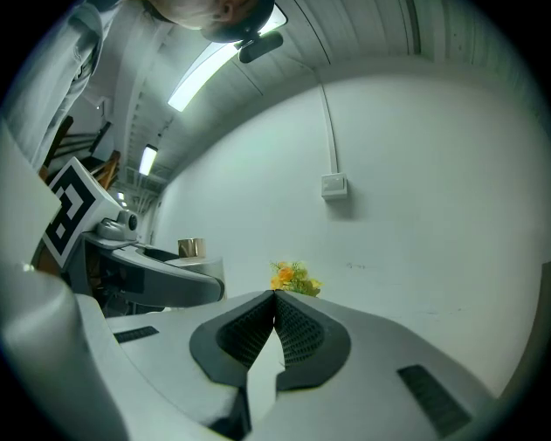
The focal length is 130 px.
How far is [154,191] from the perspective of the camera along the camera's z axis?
2.86 m

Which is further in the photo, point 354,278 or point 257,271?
point 257,271

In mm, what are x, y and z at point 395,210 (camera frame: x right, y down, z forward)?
(388, -33, 342)

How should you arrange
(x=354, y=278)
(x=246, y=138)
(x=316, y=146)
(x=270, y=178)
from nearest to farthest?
(x=354, y=278)
(x=316, y=146)
(x=270, y=178)
(x=246, y=138)

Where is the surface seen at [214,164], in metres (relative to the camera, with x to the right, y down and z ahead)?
(-0.561, -0.510, 1.102)

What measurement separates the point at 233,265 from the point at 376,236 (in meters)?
0.64

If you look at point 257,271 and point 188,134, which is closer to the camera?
point 257,271

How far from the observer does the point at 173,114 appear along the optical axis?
1.16 metres

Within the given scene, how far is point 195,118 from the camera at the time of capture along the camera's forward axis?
128.1 centimetres

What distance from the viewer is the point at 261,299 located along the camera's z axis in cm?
9.1

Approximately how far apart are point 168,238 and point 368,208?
1940 mm

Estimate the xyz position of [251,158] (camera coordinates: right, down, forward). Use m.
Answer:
(-0.153, -0.399, 0.801)

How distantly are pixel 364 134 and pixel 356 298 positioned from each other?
2.092 ft

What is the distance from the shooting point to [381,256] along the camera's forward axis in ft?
1.11

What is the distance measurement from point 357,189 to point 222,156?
1.09 m

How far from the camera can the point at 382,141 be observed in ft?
1.31

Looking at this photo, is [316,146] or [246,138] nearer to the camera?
[316,146]

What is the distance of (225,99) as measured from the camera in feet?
3.55

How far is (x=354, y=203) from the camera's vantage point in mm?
422

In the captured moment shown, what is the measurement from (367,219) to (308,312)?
430 millimetres

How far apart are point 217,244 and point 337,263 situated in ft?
2.20

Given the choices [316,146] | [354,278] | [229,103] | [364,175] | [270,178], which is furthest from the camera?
[229,103]

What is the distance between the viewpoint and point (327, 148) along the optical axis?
0.53 metres
